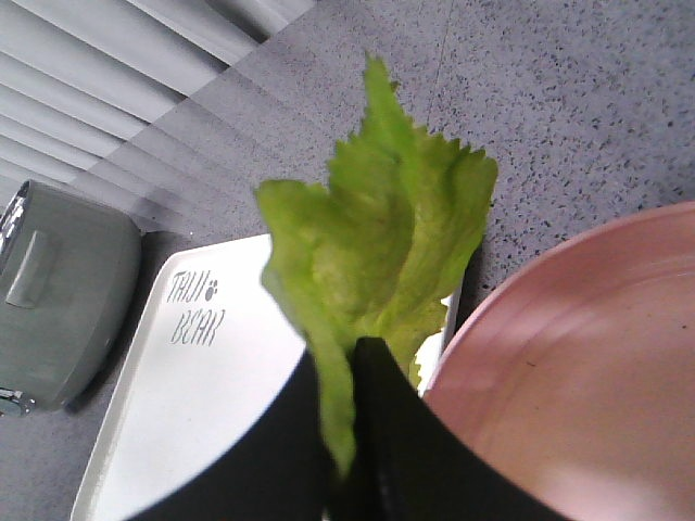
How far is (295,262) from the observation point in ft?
0.332

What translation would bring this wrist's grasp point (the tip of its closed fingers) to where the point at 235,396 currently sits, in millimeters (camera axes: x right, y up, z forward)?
(-73, -72, 241)

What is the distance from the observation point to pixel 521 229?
9.64 inches

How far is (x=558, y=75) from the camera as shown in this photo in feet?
0.889

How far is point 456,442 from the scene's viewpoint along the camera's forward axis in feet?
0.255

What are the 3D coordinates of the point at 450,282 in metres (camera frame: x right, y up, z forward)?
(0.027, -0.010, 0.141)

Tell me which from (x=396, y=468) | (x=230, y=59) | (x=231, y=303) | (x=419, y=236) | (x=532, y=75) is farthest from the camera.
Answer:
(x=230, y=59)

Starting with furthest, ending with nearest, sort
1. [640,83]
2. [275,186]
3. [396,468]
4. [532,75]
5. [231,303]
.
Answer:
[231,303] → [532,75] → [640,83] → [275,186] → [396,468]

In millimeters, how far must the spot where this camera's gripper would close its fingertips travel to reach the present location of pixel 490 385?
102

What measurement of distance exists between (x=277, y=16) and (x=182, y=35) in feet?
0.433

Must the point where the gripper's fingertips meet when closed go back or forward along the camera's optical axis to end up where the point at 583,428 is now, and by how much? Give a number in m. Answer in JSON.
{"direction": "forward", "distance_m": 0.062}

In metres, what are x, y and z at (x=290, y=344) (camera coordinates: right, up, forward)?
(-0.034, -0.063, 0.338)

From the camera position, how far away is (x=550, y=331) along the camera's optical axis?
0.196 metres

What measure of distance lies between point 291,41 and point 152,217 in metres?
0.272

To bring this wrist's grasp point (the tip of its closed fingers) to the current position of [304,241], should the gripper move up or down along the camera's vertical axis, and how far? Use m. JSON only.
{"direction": "up", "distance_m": 0.031}

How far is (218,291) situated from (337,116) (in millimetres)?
173

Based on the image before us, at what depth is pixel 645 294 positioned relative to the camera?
180 mm

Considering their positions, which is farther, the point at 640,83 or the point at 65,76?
the point at 65,76

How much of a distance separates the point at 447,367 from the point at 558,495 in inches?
2.16

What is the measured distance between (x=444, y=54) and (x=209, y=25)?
383 mm

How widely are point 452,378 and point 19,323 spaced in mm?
455

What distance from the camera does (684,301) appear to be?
173 millimetres

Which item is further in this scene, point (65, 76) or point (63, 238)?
point (65, 76)

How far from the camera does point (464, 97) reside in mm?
320

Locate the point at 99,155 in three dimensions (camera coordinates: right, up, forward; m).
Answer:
(-0.469, 0.170, 1.036)

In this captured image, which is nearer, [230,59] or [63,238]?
[63,238]

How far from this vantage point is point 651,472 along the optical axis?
0.537 feet
